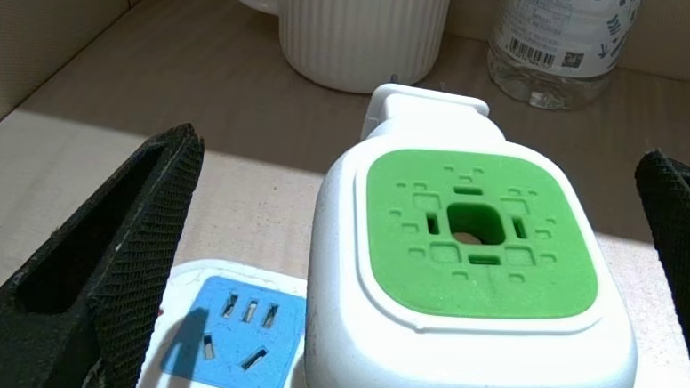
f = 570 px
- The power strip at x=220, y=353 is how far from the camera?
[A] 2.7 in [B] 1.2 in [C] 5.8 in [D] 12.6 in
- [C] 5.8 in
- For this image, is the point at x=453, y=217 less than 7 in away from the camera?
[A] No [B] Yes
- [B] Yes
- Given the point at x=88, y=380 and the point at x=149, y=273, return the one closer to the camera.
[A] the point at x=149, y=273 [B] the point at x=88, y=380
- [B] the point at x=88, y=380
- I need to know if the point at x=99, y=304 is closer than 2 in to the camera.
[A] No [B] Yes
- [A] No
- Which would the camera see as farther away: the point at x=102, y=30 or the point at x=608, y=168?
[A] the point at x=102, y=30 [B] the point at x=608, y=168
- [A] the point at x=102, y=30
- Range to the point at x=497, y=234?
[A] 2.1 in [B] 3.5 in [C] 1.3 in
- [B] 3.5 in
